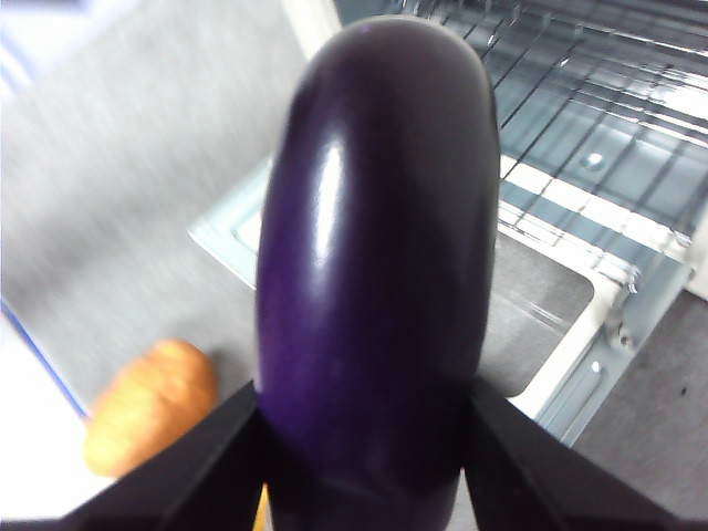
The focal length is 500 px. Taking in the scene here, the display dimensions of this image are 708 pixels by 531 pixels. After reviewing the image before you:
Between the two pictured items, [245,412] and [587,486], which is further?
[245,412]

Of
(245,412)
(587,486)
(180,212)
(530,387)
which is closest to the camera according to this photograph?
(587,486)

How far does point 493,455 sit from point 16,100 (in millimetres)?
771

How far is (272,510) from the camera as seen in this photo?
10.0 centimetres

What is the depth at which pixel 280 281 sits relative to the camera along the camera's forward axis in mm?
84

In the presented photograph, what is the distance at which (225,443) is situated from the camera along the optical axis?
0.278 feet

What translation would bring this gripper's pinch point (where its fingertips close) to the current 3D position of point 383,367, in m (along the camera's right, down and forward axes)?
(0.002, -0.013, -0.042)

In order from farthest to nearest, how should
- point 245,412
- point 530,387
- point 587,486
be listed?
point 530,387
point 245,412
point 587,486

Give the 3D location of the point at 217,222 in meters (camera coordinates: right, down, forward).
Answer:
(-0.130, -0.037, 0.446)

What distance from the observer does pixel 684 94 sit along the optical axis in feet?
1.16

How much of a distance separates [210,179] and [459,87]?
430mm

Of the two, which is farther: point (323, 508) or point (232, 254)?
point (232, 254)

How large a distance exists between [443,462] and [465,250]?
0.136 ft

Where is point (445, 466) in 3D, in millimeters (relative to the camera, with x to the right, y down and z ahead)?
(16, 39, 96)

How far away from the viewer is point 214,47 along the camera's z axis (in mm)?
590

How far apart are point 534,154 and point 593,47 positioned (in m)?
0.10

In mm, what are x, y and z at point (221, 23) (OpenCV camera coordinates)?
(-172, -294, 613)

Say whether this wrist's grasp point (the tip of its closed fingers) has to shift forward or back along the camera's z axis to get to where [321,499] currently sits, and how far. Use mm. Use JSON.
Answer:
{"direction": "back", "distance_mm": 33}

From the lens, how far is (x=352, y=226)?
0.252 ft

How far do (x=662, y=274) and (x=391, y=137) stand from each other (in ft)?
0.94

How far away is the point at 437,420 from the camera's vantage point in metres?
0.09

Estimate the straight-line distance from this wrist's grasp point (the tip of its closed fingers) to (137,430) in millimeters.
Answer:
238

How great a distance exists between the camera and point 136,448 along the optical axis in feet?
0.99

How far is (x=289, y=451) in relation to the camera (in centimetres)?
9.0

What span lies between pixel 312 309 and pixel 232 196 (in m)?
0.40

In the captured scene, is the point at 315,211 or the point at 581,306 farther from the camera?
the point at 581,306

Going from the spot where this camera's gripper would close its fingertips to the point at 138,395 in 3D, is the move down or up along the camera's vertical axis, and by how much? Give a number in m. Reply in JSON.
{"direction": "down", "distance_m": 0.052}
